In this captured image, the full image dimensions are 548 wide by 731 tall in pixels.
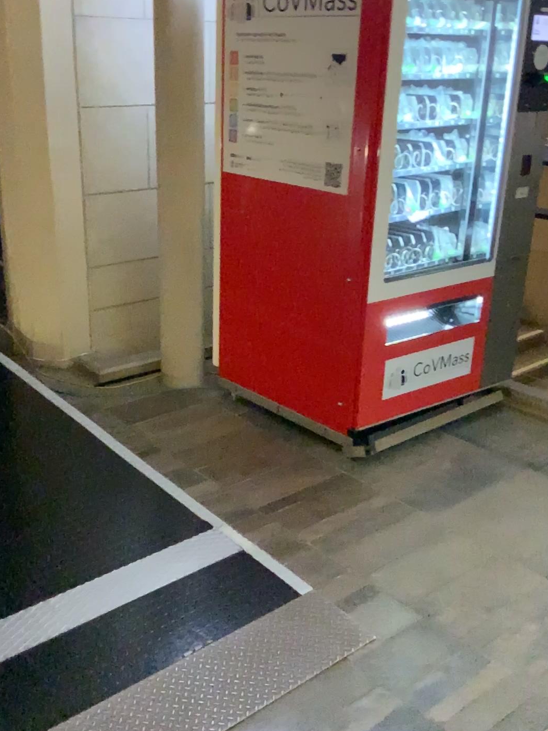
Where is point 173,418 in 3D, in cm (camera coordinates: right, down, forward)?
(-45, 23, 366)

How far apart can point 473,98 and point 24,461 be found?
113 inches

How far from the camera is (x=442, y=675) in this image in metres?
2.20

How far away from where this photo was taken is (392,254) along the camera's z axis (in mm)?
3302

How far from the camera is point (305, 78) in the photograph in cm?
307

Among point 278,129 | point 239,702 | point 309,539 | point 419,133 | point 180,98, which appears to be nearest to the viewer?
point 239,702

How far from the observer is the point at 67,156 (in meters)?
3.86

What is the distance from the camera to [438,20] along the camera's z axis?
419 cm

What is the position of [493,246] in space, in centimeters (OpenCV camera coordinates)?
(92, -50, 352)

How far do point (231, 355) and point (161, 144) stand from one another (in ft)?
3.39

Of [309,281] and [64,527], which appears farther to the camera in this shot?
[309,281]

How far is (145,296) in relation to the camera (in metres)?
4.42

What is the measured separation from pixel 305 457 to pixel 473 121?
206 cm

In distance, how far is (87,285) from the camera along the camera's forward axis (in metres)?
4.13

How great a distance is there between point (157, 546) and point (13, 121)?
218cm

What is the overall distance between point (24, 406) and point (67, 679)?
1584 mm

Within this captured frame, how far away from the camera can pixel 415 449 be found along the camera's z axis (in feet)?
11.3

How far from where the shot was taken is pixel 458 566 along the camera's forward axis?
2677mm

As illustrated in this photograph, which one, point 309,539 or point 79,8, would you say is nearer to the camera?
point 309,539

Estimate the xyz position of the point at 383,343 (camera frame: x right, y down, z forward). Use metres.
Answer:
(0.44, -0.09, 3.30)

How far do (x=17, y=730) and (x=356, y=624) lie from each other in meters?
0.95

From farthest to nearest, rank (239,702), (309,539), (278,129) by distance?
(278,129)
(309,539)
(239,702)
